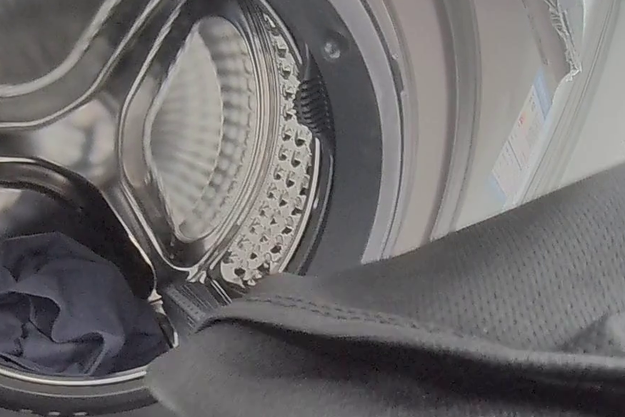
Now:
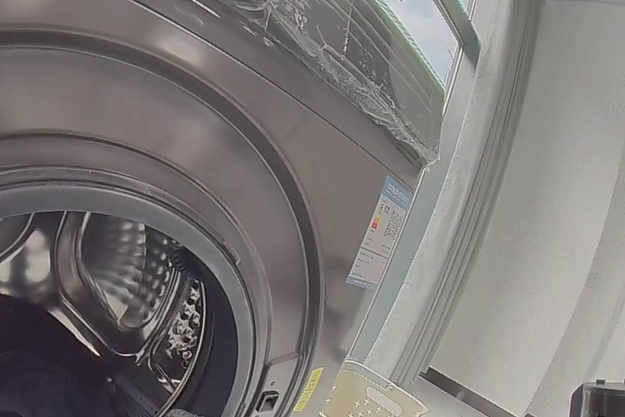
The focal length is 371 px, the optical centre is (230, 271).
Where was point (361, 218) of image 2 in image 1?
[514, 103]
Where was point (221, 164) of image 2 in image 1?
out of view
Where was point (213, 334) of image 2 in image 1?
[331, 211]
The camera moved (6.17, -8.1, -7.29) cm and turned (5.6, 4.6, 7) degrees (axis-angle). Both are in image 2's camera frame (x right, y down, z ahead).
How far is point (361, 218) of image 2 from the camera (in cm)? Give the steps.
Same point in image 1: (514, 103)
Lens distortion: too large to triangulate
Estimated depth ≈ 32.7 cm
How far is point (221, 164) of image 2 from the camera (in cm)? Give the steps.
Same point in image 1: out of view, so can't triangulate
Estimated depth ≈ 23.4 cm
